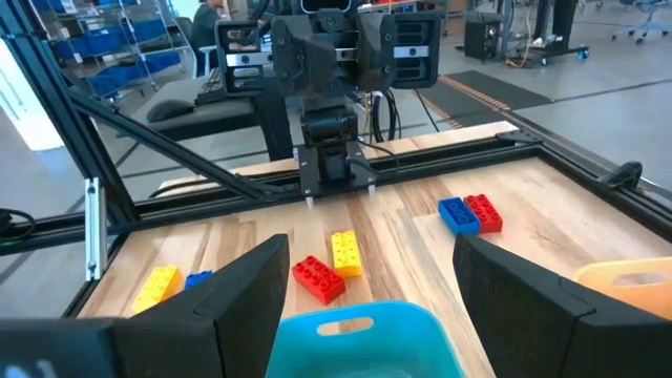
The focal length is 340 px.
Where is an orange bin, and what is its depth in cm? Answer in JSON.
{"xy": [601, 276], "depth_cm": 28.6}
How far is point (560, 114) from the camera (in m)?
2.745
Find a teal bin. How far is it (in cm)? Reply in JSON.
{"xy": [397, 350], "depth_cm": 29.4}
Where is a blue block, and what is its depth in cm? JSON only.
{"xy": [460, 219], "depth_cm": 45.6}
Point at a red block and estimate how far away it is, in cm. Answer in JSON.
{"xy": [318, 278], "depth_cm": 39.3}
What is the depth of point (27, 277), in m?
0.496
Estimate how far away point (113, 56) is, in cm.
443.6
